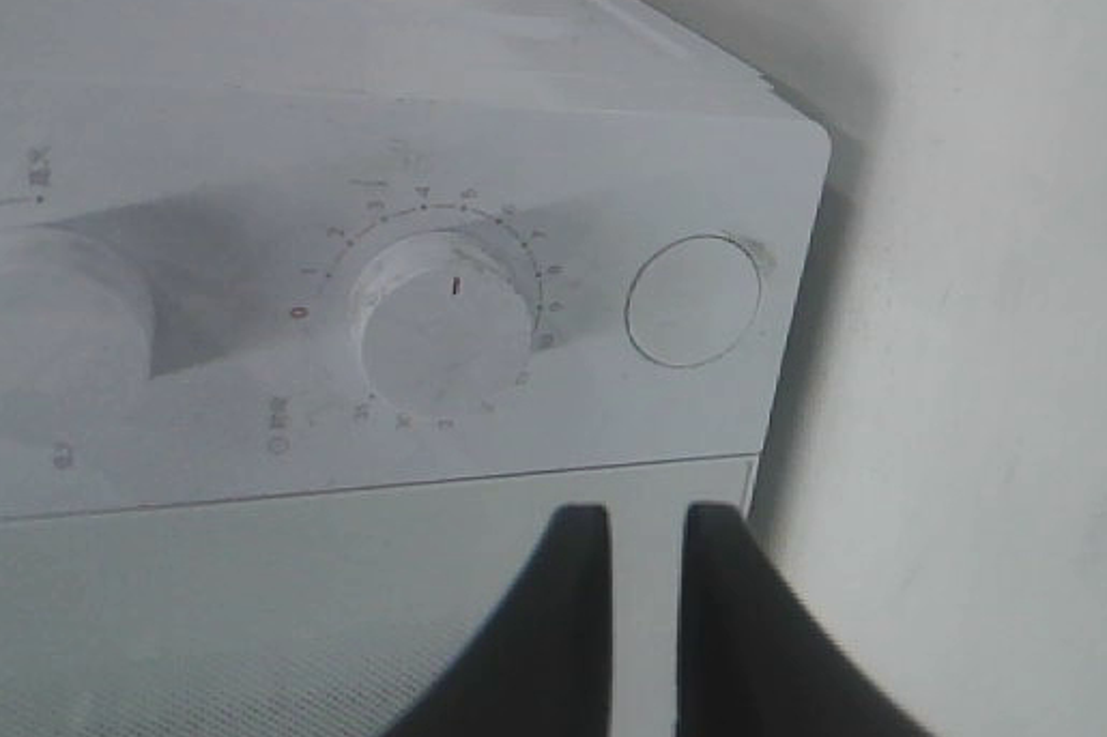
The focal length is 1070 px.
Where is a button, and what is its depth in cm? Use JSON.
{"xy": [695, 301], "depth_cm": 26.1}
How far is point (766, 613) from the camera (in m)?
0.092
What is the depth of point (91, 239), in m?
0.203
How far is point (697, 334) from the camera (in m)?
0.265
